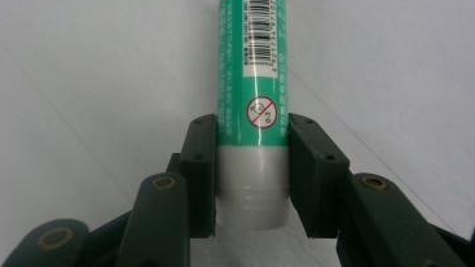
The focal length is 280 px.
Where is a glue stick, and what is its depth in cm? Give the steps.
Position in the image: (251, 99)
Edge pixels: (218, 97), (286, 97)
Apparent size = 286 - 218 = 68 px
Real size ≈ 1.9 cm
Depth = focal length * real size / apparent size = 280 * 1.9 / 68 = 7.8 cm
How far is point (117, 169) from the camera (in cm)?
12.6
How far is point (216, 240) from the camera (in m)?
0.120
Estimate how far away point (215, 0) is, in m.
0.135
